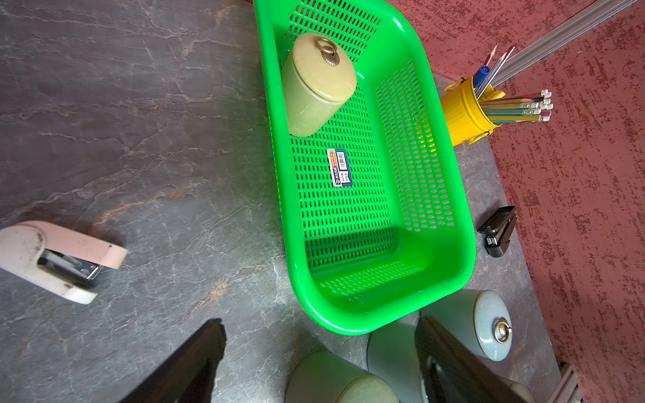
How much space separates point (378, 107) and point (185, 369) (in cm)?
41.6

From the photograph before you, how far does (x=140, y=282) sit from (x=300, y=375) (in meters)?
0.174

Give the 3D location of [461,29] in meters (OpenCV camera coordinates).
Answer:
(0.304, -0.345, 0.487)

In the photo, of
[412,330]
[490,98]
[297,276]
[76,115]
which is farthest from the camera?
[490,98]

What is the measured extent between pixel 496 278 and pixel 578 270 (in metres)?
0.250

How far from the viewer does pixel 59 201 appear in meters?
0.186

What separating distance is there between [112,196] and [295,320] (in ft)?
0.703

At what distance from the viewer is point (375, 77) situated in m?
0.401

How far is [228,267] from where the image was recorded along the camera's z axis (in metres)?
0.237

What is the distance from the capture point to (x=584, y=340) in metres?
0.546

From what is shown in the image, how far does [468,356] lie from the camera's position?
0.070 m

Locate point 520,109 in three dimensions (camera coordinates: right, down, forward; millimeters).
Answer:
(299, -127, 338)

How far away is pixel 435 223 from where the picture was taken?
321 millimetres

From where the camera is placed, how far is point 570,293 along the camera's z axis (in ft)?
1.837

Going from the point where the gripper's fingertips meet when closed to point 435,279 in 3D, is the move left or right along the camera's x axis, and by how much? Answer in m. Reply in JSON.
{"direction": "right", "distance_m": 0.133}

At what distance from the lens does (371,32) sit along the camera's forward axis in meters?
0.349

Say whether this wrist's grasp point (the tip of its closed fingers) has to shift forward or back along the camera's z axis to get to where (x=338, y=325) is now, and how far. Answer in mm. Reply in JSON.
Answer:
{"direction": "forward", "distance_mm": 82}

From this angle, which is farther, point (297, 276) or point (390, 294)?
point (390, 294)

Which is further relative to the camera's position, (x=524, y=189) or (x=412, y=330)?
(x=524, y=189)

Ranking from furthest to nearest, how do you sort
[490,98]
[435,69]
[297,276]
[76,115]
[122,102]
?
[435,69] → [490,98] → [122,102] → [76,115] → [297,276]

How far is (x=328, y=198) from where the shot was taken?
0.316 m

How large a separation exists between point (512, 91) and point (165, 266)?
87.8 centimetres

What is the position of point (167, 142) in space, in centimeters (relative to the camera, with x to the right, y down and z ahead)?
(-15.9, -5.6, 23.7)

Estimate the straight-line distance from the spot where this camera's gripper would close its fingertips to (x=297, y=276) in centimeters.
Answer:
7.8

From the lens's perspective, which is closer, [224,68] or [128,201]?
[128,201]

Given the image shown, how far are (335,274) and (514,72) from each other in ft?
2.439

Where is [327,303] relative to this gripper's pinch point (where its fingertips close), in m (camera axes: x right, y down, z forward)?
(0.006, 0.026, 0.084)
